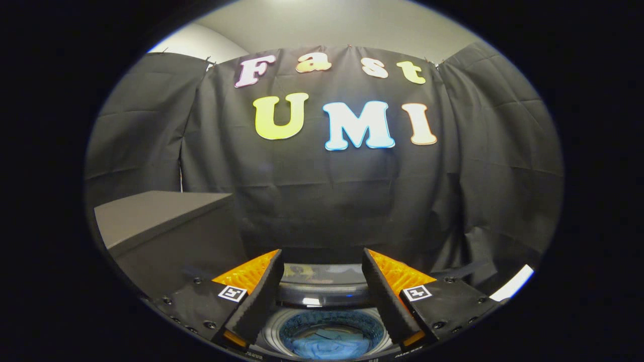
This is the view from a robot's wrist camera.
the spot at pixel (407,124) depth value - 75.0 centimeters
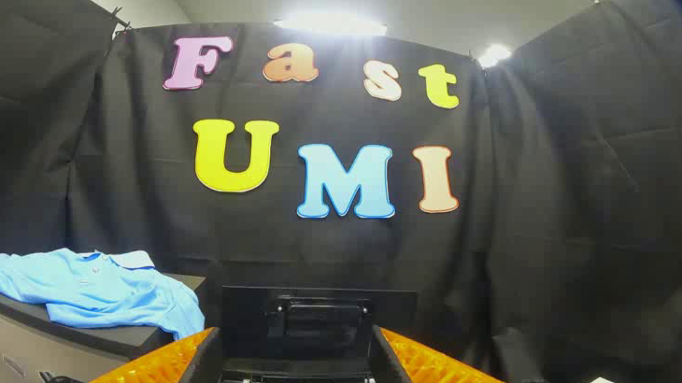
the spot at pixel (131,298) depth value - 29.2 centimeters
